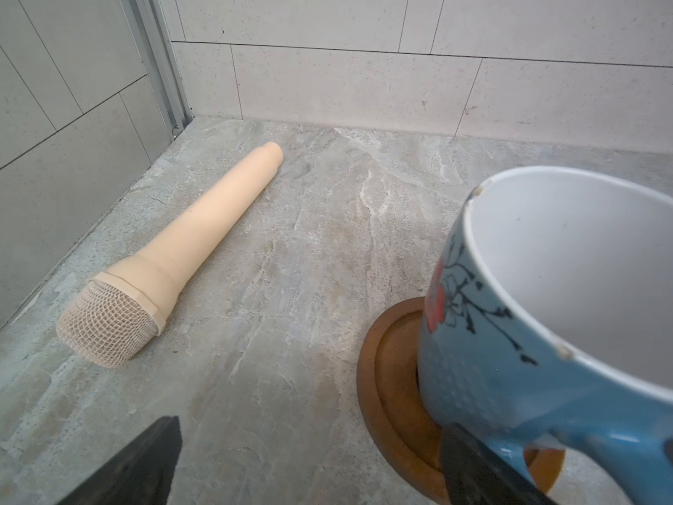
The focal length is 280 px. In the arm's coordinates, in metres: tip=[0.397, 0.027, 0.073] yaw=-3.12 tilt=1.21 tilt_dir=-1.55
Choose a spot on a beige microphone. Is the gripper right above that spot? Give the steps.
Beige microphone: pixel (184, 244)
Spot straight below the gripper: (314, 465)
Gap right in the picture ≈ -0.091 m
Gap up in the picture ≈ 0.116 m
Picture right, in the arm's axes = (cos(yaw), sin(yaw)) = (cos(-3.12), sin(-3.12)) = (-1.000, -0.022)
Picture up, in the arm's axes = (-sin(yaw), cos(yaw)) = (0.022, -1.000)
Move = gap right · picture right + gap up · picture up = -0.091 · (-1.000, -0.022) + 0.116 · (0.022, -1.000) = (0.094, -0.114) m
Goal = tip + move = (0.397, 0.027) + (0.094, -0.114) = (0.491, -0.087) m
Length of the move = √(0.094² + (-0.114)²) = 0.148 m
Lined up (within 0.02 m)? 0.148 ≥ 0.02, so no
